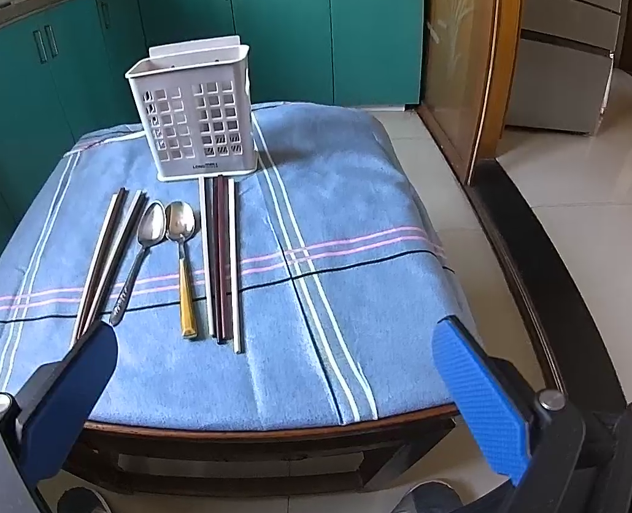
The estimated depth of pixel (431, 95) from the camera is 154.3 cm.
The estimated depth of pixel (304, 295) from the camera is 34.8 cm.
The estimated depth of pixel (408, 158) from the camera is 141.8 cm.
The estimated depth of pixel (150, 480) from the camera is 60.4 cm.
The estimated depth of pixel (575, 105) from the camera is 144.8 cm.
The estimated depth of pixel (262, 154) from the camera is 49.9 cm.
